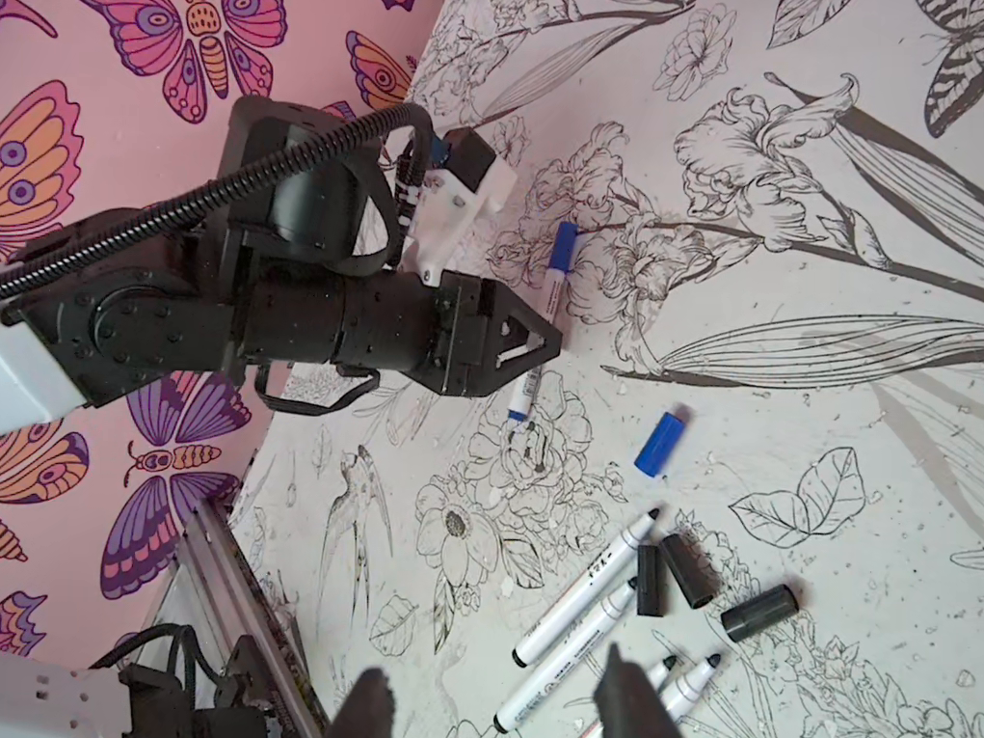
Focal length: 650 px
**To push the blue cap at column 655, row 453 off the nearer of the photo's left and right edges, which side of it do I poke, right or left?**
left

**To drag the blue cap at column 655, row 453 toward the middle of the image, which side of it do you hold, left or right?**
left

